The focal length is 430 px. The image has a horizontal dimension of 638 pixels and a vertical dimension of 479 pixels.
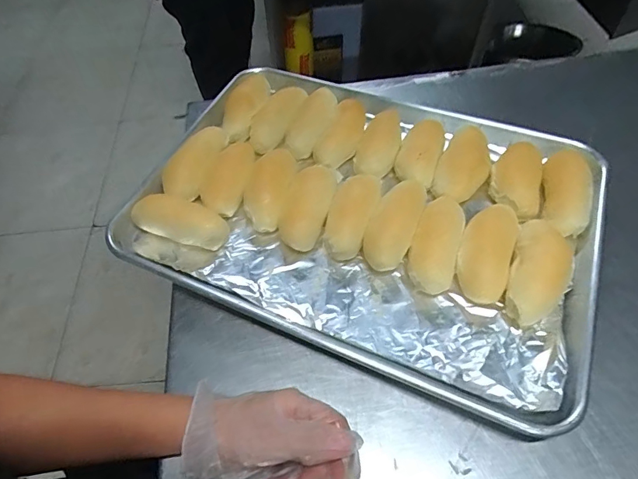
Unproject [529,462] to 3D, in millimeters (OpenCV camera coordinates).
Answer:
(158, 168, 336)

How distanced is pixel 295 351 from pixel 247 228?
0.471 ft

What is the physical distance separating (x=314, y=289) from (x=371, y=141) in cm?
19.5

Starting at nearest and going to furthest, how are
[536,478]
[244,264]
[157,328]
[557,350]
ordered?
[536,478] → [557,350] → [244,264] → [157,328]

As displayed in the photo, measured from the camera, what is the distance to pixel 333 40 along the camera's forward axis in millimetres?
1351

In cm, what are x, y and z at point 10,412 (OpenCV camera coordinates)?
(-22.5, 12.6, 29.5)

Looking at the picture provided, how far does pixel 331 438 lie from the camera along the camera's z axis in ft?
0.90

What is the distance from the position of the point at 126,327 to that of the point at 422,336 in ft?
4.39

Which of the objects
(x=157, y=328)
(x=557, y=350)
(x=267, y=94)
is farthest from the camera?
(x=157, y=328)

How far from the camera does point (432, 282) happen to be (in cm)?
40.2

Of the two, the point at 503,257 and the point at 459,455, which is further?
the point at 503,257

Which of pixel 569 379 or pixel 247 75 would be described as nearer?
pixel 569 379

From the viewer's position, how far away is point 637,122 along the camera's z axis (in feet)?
1.79

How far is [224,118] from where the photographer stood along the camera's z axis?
52.7cm

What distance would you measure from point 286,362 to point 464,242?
0.649ft

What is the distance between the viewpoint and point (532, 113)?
562mm

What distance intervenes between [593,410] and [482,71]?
0.44 meters

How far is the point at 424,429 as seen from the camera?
347mm

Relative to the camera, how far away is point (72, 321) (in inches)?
57.71

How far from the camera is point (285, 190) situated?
0.44 metres

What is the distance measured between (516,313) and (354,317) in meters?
0.14

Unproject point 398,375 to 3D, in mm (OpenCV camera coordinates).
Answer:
(63, 108, 349)
